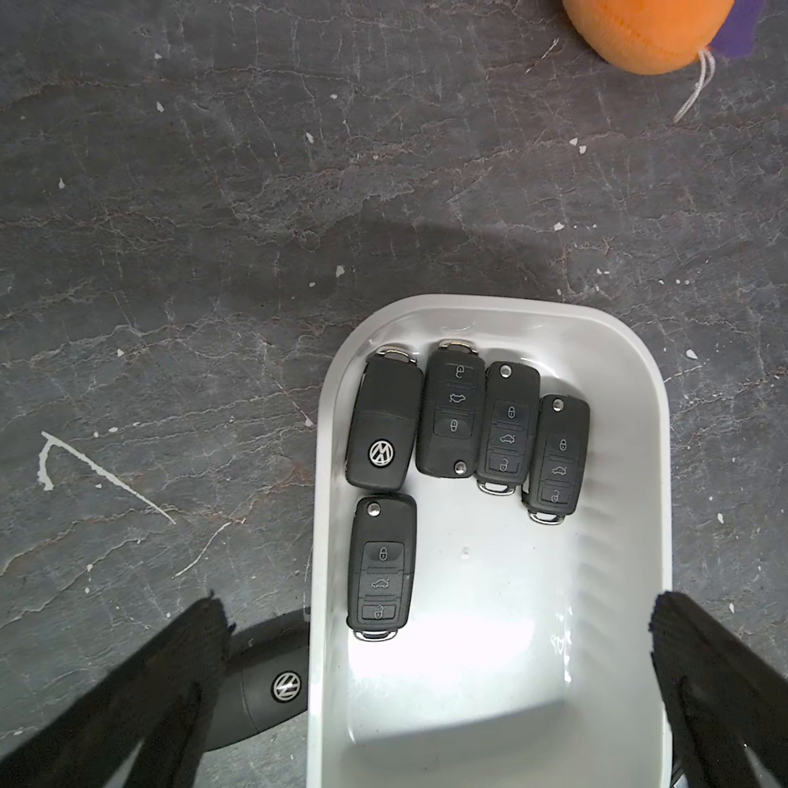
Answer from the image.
How far ahead, along the approach direction, is the black car key @ (381,546) from the gripper fingers?

The black car key @ (381,546) is 9.8cm ahead.

Need to know: does aligning with the black car key @ (381,546) require a leftward move of the jaws? Reply YES or NO.

YES.

